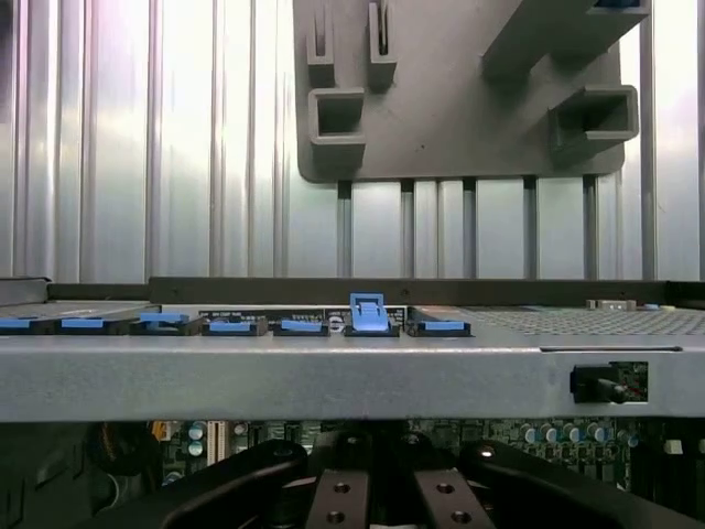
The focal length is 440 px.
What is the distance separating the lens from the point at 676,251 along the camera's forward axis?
28.3cm

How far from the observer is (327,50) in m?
0.248

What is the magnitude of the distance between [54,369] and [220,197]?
18.7 cm

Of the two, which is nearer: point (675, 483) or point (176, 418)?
point (176, 418)

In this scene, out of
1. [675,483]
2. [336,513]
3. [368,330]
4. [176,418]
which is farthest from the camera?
[675,483]

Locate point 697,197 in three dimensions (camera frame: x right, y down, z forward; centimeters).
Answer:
(23.0, -4.8, 28.5)

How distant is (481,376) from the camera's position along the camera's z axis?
0.103m

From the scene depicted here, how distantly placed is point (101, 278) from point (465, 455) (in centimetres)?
24.8

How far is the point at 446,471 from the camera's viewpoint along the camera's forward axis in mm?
93

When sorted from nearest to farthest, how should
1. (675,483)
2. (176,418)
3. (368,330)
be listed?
(176,418) < (368,330) < (675,483)

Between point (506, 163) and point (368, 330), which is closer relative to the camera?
point (368, 330)

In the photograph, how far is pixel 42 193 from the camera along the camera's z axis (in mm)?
266

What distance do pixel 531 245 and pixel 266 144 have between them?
182 mm

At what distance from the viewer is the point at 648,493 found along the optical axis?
255 mm

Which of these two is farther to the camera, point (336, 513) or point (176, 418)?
point (176, 418)

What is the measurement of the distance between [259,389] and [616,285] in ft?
0.807

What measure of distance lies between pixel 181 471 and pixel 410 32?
0.980 ft

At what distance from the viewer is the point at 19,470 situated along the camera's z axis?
0.478ft

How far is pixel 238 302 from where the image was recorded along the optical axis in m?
0.257

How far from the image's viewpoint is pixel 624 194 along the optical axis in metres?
0.283

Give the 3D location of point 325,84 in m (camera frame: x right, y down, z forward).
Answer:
(-0.016, -0.115, 0.269)

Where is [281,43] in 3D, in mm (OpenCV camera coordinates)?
(-45, -145, 276)

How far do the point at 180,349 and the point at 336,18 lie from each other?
0.248m
